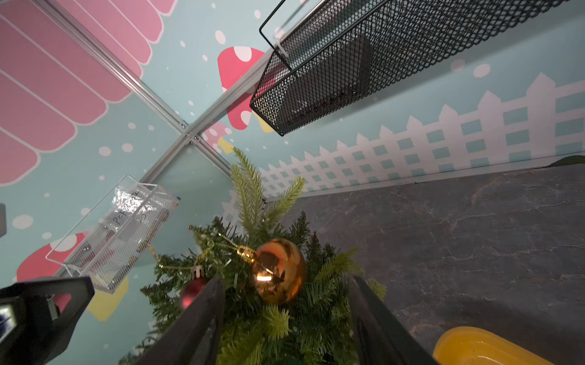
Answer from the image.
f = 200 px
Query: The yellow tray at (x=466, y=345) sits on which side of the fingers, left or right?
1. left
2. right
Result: 2.
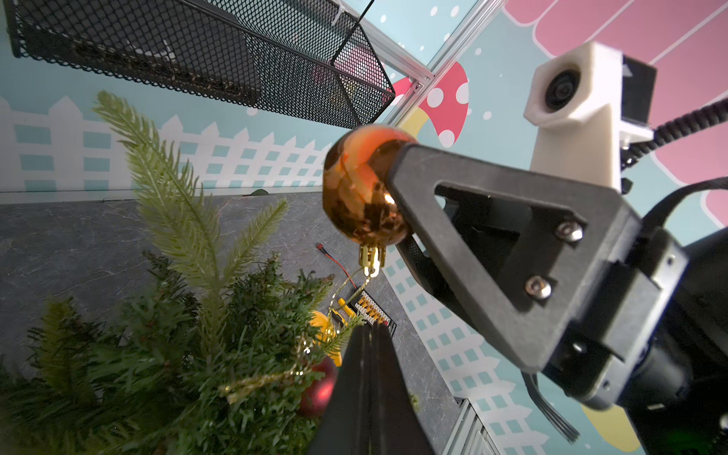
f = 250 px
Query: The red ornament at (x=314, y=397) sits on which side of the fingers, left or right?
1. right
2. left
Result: 2.
